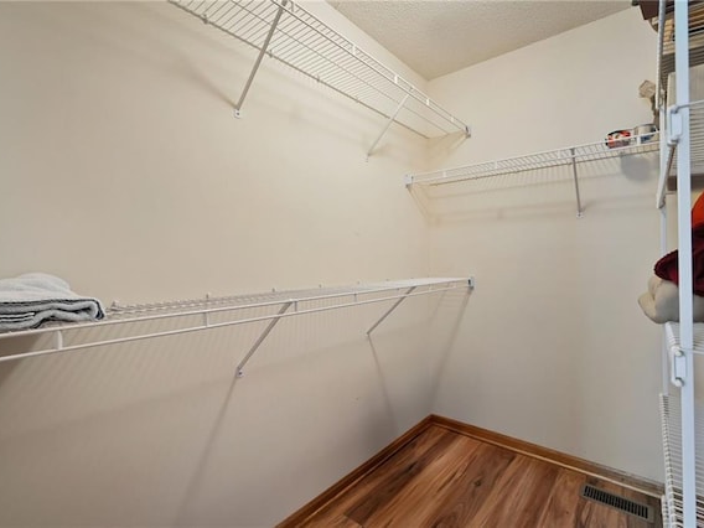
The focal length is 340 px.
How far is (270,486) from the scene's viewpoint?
137 cm

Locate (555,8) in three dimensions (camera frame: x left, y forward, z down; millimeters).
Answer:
(-980, 1624, -1227)

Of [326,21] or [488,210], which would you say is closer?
[326,21]

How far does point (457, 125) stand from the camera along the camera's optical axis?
212 centimetres

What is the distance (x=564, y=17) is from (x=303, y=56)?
1.35 meters

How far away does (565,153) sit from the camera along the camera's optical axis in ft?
5.81

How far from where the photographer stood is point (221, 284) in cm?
123

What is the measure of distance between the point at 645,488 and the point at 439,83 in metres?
2.49

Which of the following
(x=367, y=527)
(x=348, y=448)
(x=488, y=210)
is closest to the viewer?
(x=367, y=527)

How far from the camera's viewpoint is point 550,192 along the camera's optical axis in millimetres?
1842

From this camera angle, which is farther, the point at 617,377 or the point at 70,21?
the point at 617,377

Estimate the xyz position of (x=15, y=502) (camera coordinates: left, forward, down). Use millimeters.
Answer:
(804, 836, 571)

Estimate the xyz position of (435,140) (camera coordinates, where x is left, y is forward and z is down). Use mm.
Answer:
(-565, 2292, -829)

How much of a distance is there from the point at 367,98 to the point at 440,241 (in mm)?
1003

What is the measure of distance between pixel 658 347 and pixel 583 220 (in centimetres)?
68

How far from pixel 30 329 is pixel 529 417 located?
2.17 m

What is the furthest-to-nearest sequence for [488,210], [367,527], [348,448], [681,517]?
[488,210] > [348,448] > [367,527] > [681,517]

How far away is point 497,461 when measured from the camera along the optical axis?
1841mm

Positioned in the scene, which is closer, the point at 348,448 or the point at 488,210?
the point at 348,448

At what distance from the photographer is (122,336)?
100 cm

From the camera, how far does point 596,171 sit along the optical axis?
1.71 m

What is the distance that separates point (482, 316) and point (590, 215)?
2.60ft

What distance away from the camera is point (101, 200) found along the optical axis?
969 millimetres
